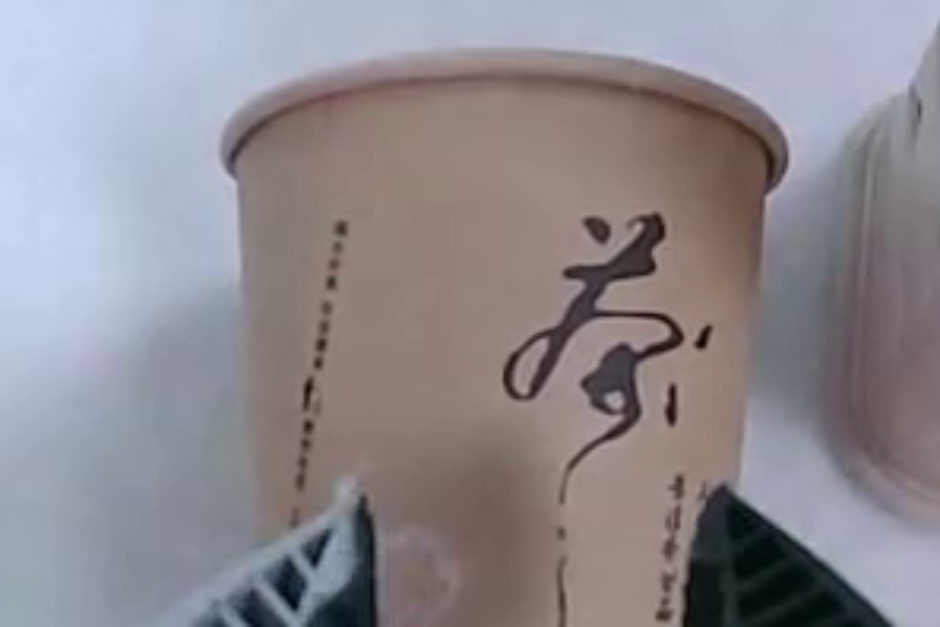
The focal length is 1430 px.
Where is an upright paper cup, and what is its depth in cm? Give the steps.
Position in the image: (501, 375)
Opposite edges: (254, 460), (739, 460)
Span in pixels = 739 - 254 = 485 px
True span ~ 5.1 cm
Depth = focal length * true span / span in pixels = 1430 * 5.1 / 485 = 15.0 cm
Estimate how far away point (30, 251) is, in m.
0.23
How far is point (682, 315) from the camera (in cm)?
14.3
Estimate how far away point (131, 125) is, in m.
0.24
